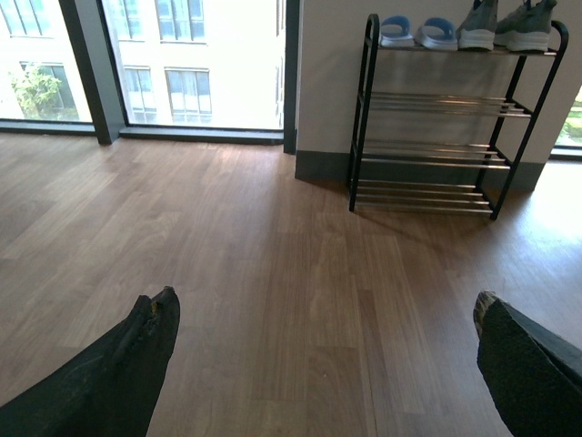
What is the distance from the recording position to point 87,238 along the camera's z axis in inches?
39.69

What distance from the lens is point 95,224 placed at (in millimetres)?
1066

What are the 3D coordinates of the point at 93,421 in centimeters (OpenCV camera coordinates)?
(-3.5, 3.5, 6.3)

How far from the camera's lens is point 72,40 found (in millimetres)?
1334

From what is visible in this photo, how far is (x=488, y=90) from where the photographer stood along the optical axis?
3.524ft

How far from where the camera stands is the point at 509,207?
3.841 feet

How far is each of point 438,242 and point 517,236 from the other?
9.60 inches

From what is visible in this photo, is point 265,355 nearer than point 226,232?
Yes

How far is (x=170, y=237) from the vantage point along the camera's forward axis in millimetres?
1015

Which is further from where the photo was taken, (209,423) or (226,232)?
(226,232)

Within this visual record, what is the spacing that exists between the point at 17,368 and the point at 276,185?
2.847 ft

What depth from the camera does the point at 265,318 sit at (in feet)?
2.523

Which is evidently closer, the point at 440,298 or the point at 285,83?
the point at 440,298

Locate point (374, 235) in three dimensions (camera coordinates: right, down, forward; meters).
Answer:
(0.237, 0.034, 1.032)

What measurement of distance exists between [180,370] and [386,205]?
31.33 inches

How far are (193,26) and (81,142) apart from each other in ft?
2.327

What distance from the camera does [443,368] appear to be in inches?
26.43

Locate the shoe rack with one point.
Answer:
[437,118]
